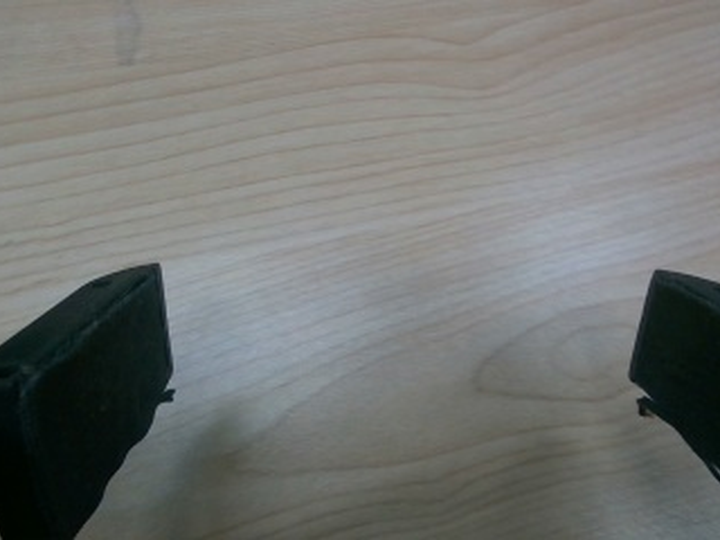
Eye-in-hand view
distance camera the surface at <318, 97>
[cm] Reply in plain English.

The range from the camera to the surface at <318, 97> is 16.4 cm.

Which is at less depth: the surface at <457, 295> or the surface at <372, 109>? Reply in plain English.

Measured from the camera, the closer of the surface at <457, 295> and the surface at <372, 109> is the surface at <457, 295>.

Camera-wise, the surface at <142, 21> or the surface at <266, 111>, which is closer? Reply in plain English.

From the camera's viewpoint, the closer of the surface at <142, 21> and the surface at <266, 111> is the surface at <266, 111>.

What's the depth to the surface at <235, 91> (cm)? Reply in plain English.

From the lens, the surface at <235, 91> is about 16.5 cm away.

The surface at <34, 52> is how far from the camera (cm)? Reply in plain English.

The picture puts the surface at <34, 52> at a depth of 17.5 cm.

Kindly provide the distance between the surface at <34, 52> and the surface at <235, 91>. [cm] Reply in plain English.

Between the surface at <34, 52> and the surface at <235, 91>, the distance is 7.8 cm.

